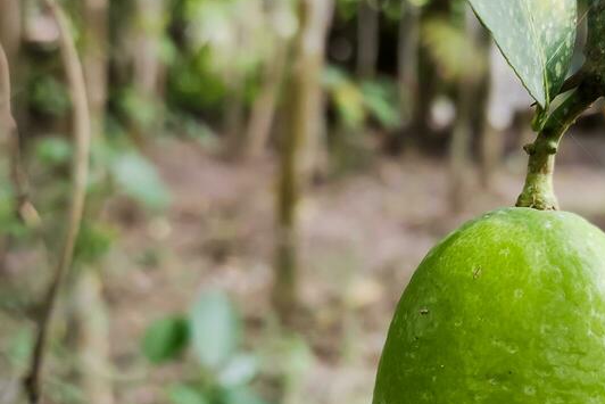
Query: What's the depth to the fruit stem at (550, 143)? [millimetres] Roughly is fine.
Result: 262 mm
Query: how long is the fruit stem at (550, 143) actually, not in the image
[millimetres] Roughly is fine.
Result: 29 mm
